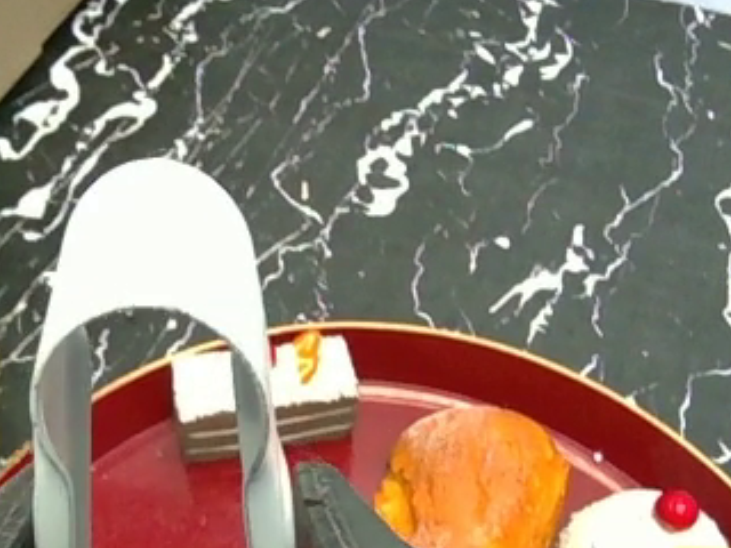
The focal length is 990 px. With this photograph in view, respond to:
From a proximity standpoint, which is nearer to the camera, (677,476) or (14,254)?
(677,476)

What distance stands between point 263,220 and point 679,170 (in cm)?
19.1

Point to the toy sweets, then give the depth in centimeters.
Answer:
[478, 498], 33.3 centimeters

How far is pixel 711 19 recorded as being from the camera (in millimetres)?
550

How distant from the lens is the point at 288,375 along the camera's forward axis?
0.343m

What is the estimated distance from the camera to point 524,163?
1.559ft

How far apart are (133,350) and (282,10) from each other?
23.0cm

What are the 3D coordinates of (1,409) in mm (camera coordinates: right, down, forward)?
(-144, 53, 372)

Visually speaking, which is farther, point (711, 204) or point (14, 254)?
point (711, 204)

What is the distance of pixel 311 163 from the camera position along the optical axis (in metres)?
0.469

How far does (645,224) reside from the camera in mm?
455

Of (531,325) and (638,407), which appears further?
(531,325)

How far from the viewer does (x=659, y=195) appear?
0.466m

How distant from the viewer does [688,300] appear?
428 millimetres

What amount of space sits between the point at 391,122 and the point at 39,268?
0.595 feet

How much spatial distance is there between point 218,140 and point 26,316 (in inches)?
5.12

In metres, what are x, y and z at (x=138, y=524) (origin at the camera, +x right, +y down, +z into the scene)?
(-0.082, 0.090, 0.343)

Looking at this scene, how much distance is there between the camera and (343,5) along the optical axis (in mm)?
548
